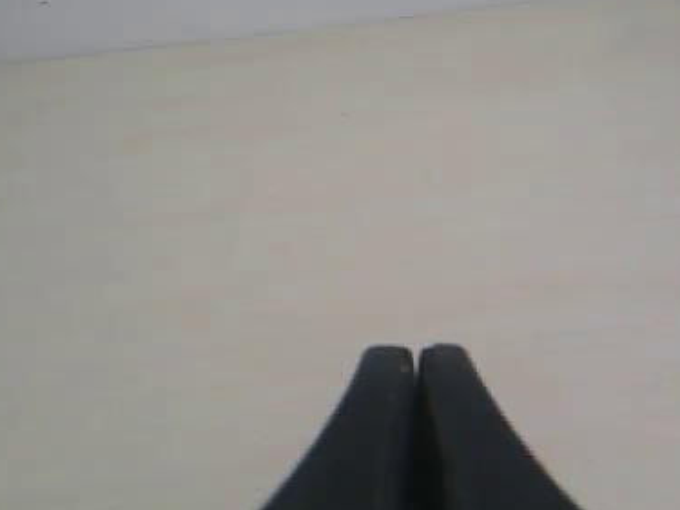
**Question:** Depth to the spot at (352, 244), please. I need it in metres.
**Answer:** 0.45m.

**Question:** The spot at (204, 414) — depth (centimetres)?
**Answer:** 37cm.

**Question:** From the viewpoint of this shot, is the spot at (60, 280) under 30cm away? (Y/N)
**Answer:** N.

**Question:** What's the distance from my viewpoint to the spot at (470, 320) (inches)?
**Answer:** 16in.

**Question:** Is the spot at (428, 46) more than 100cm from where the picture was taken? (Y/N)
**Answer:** N.

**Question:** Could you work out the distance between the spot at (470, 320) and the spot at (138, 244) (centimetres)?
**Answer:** 18cm.

